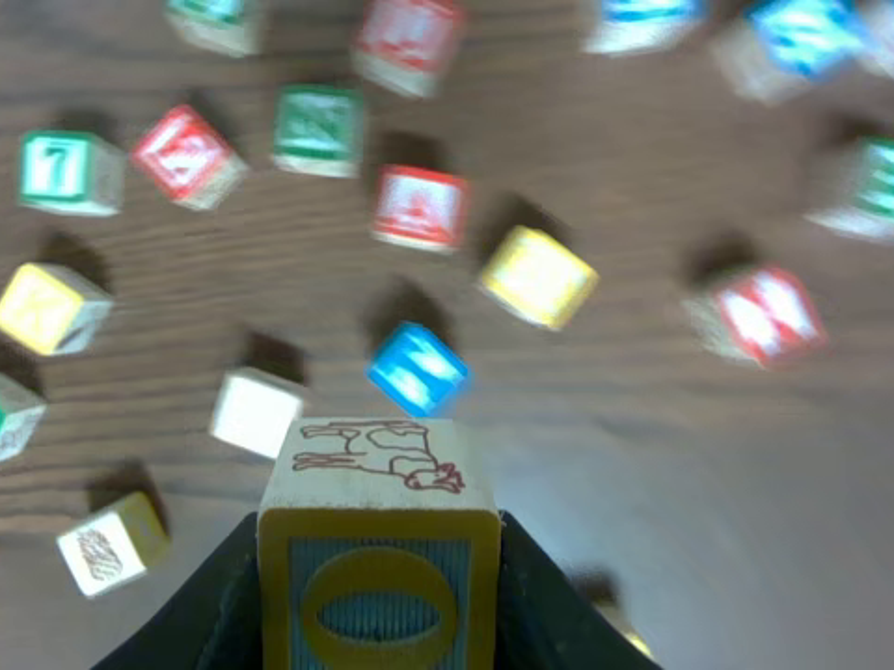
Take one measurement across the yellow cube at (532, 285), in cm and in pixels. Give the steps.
Actual size ~ 3.4 cm
Endpoints: (512, 312), (562, 247)
Apparent size = sqrt((562 - 512)**2 + (312 - 247)**2) = 82 px
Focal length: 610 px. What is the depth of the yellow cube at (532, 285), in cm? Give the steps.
Distance = focal length * actual size / apparent size = 610 * 3.4 / 82 = 25.3 cm
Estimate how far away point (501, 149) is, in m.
0.278
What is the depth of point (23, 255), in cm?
28.9
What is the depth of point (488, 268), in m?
0.281
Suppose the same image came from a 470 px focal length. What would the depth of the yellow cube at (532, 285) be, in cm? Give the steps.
Distance = focal length * actual size / apparent size = 470 * 3.4 / 82 = 19.5 cm
